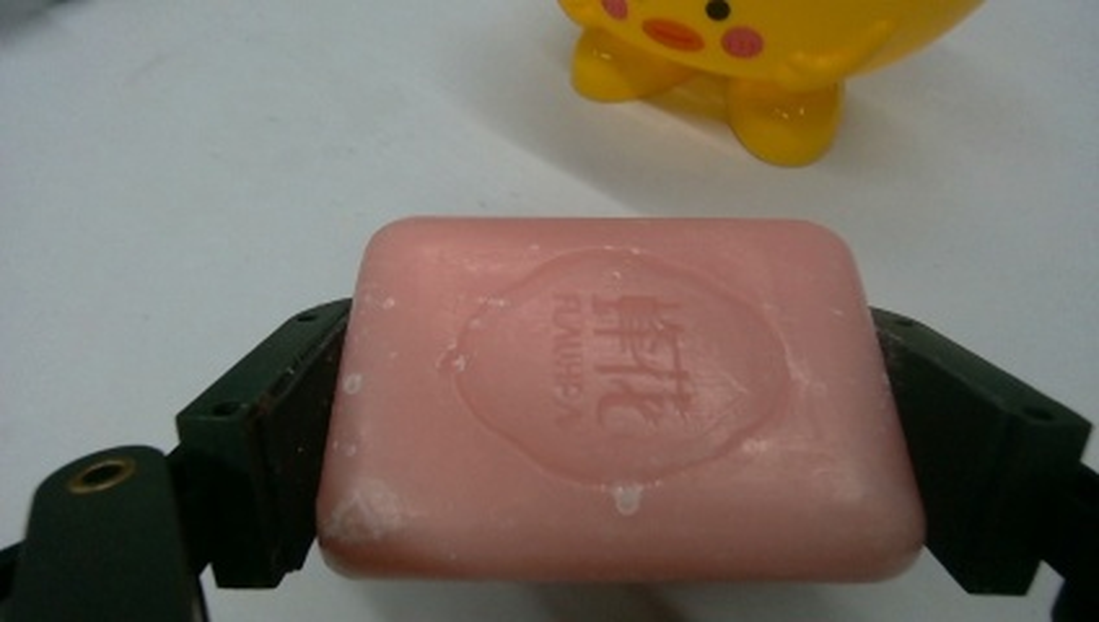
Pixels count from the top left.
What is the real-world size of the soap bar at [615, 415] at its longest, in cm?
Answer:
about 7.4 centimeters
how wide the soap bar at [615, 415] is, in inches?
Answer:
about 2.0 inches
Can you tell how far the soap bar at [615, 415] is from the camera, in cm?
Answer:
about 7.2 centimeters
